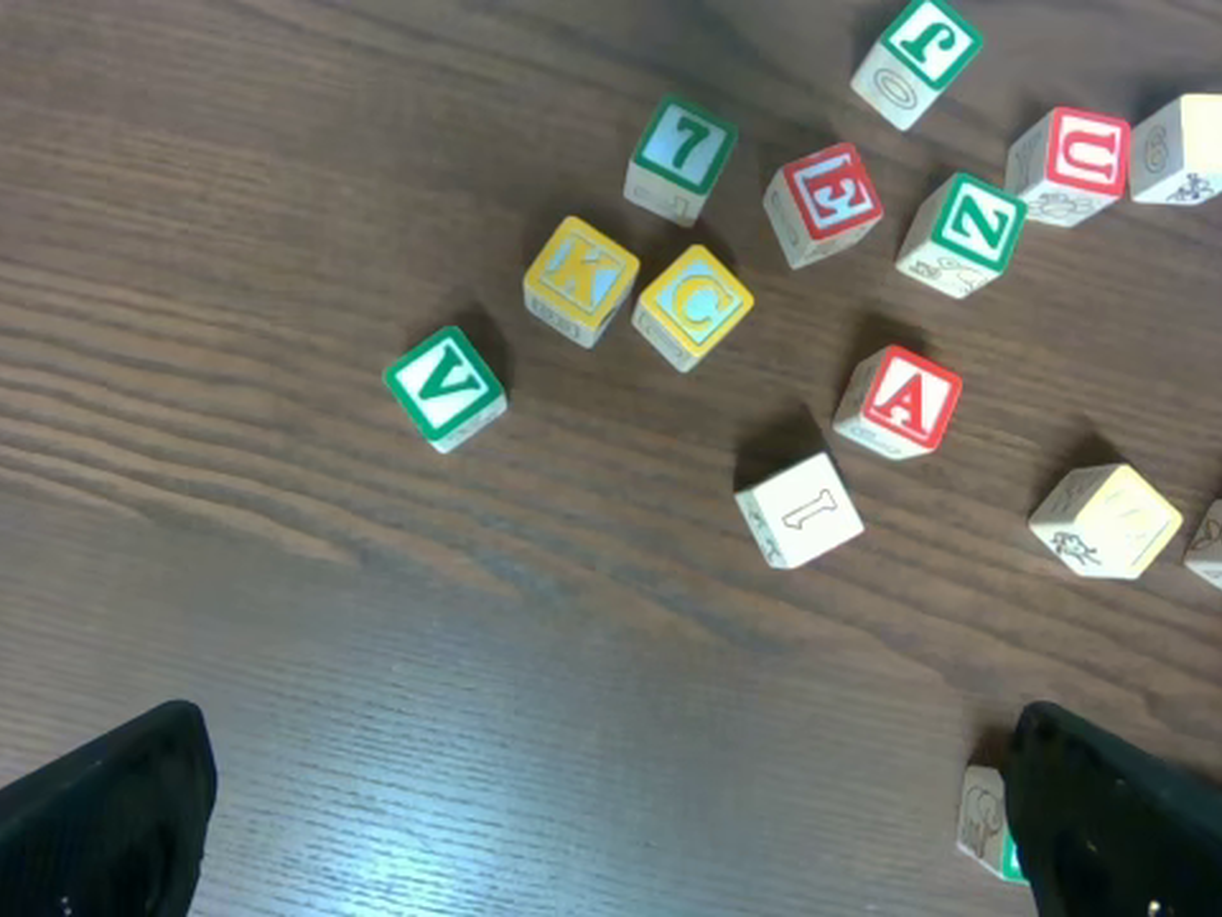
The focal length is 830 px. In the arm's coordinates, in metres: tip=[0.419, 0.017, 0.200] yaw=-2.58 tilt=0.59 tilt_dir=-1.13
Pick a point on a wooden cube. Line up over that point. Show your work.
Wooden cube: at (1108, 523)
Where the gripper would land: (550, 628)
Offset right in the image: about 0.191 m
Offset up in the image: about 0.039 m
Image right, in the arm's axes = (cos(yaw), sin(yaw)) = (cos(-2.58), sin(-2.58)) = (-0.846, -0.533)
Image up, in the arm's axes = (-sin(yaw), cos(yaw)) = (0.533, -0.846)
Move = offset right * image right + offset up * image up = 0.191 * (-0.846, -0.533) + 0.039 * (0.533, -0.846) = (-0.141, -0.135) m
Target = tip + move = (0.419, 0.017) + (-0.141, -0.135) = (0.278, -0.118) m
Length of the move = sqrt((-0.141)^2 + (-0.135)^2) = 0.195 m
Lined up before moving (within 0.02 m)? 0.195 >= 0.02, so no
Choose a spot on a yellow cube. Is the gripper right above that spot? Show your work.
Yellow cube: at (693, 304)
Where the gripper would land: (550, 628)
Offset right in the image: about 0.046 m
Offset up in the image: about 0.112 m
Image right, in the arm's axes = (cos(yaw), sin(yaw)) = (cos(-2.58), sin(-2.58)) = (-0.846, -0.533)
Image up, in the arm's axes = (-sin(yaw), cos(yaw)) = (0.533, -0.846)
Move = offset right * image right + offset up * image up = 0.046 * (-0.846, -0.533) + 0.112 * (0.533, -0.846) = (0.021, -0.119) m
Target = tip + move = (0.419, 0.017) + (0.021, -0.119) = (0.440, -0.102) m
Length of the move = sqrt(0.021^2 + (-0.119)^2) = 0.121 m
Lined up (within 0.02 m)? 0.121 >= 0.02, so no
